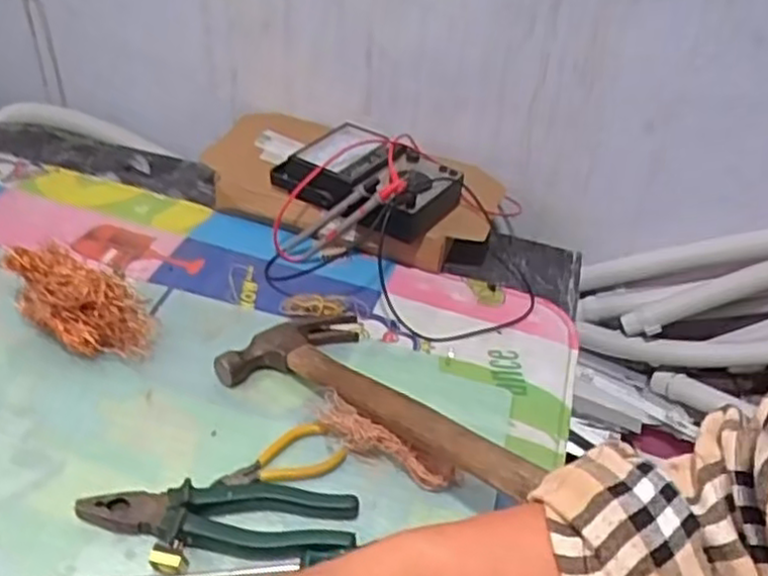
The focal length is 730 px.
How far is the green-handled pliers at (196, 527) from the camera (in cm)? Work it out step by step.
Opposite edges: (100, 527), (355, 495)
Physical size across the line of sight ≈ 18.5 cm
Apparent size = sqrt((355 - 100)^2 + (527 - 495)^2) = 257 px
Depth = focal length * physical size / apparent size = 730 * 18.5 / 257 = 52.5 cm
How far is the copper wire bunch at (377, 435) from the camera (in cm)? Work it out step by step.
Opposite edges: (320, 408), (448, 487)
Physical size across the line of sight ≈ 11.8 cm
Apparent size = sqrt((448 - 320)^2 + (487 - 408)^2) = 150 px
Depth = focal length * physical size / apparent size = 730 * 11.8 / 150 = 57.4 cm
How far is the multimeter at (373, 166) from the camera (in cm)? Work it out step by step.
Opposite edges: (299, 149), (447, 214)
Physical size across the line of sight ≈ 17.5 cm
Apparent size = sqrt((447 - 299)^2 + (214 - 149)^2) = 162 px
Depth = focal length * physical size / apparent size = 730 * 17.5 / 162 = 78.9 cm
